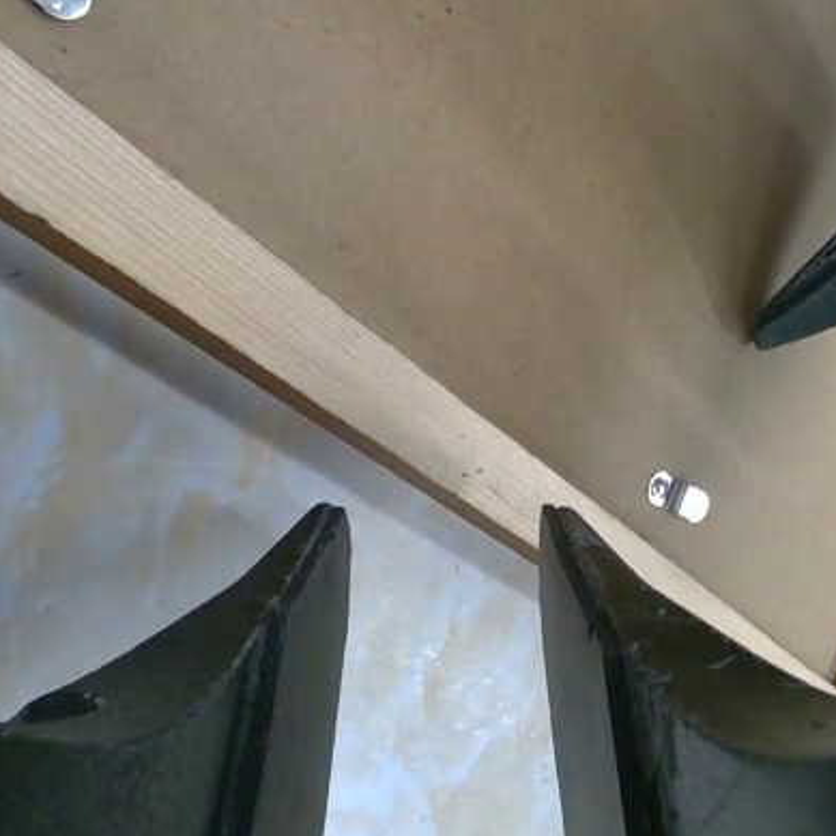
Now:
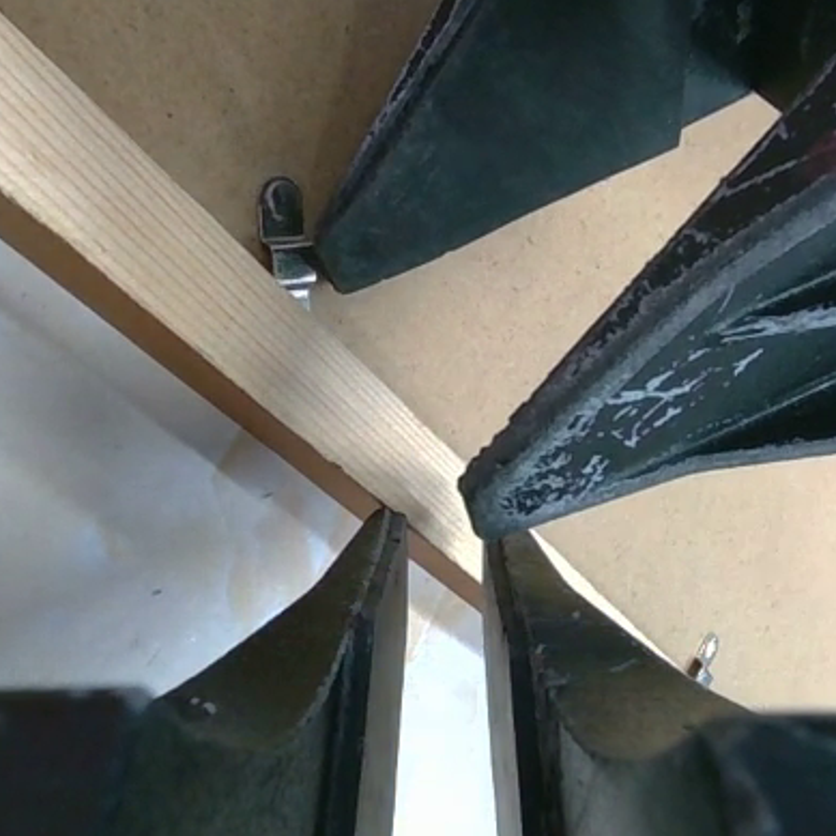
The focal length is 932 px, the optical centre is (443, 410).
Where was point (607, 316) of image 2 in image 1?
moved
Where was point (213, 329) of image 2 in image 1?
out of view
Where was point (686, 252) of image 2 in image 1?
moved
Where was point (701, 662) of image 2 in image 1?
[646, 508]
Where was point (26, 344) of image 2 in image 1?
out of view
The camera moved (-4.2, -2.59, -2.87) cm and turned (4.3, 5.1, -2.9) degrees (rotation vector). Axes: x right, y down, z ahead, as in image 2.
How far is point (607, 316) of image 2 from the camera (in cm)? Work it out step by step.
In image 1: it moved, so can't triangulate
Depth by eye ≈ 9.6 cm
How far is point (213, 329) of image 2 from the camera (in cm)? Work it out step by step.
In image 1: out of view, so can't triangulate
Depth by eye ≈ 12.0 cm
